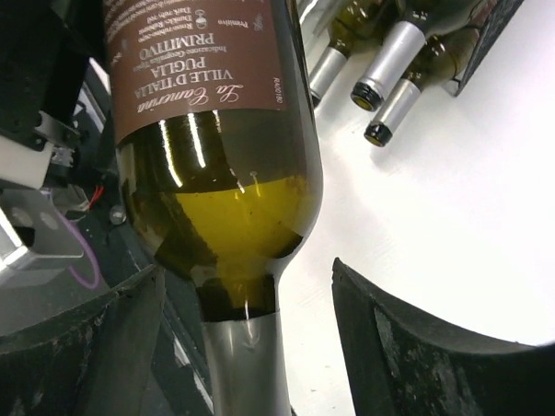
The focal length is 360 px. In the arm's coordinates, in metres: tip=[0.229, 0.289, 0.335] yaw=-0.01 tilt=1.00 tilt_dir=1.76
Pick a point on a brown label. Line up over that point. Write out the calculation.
Brown label: pixel (185, 57)
Going straight down, the gripper lands at: (248, 270)
Error right in the image ~ 0.001 m
Error up in the image ~ 0.061 m
Image right, in the arm's axes = (cos(yaw), sin(yaw)) = (cos(-0.01), sin(-0.01)) = (1.000, -0.010)
Image up, in the arm's axes = (-sin(yaw), cos(yaw)) = (0.010, 1.000)
Move = error right * image right + error up * image up = 0.001 * (1.000, -0.010) + 0.061 * (0.010, 1.000) = (0.002, 0.061) m
Target = tip + move = (0.229, 0.289) + (0.002, 0.061) = (0.231, 0.350) m
Distance to move = sqrt(0.002**2 + 0.061**2) = 0.061 m
Lined up before the move (within 0.02 m)? 0.061 >= 0.02, so no
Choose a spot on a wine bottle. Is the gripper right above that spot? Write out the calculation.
Wine bottle: pixel (359, 27)
Going straight down, the gripper lands at: (248, 270)
Error right in the image ~ 0.044 m
Error up in the image ~ 0.259 m
Image right, in the arm's axes = (cos(yaw), sin(yaw)) = (cos(-0.01), sin(-0.01)) = (1.000, -0.010)
Image up, in the arm's axes = (-sin(yaw), cos(yaw)) = (0.010, 1.000)
Move = error right * image right + error up * image up = 0.044 * (1.000, -0.010) + 0.259 * (0.010, 1.000) = (0.047, 0.259) m
Target = tip + move = (0.229, 0.289) + (0.047, 0.259) = (0.276, 0.548) m
Distance to move = sqrt(0.047**2 + 0.259**2) = 0.263 m
Lined up (within 0.02 m)? 0.263 >= 0.02, so no
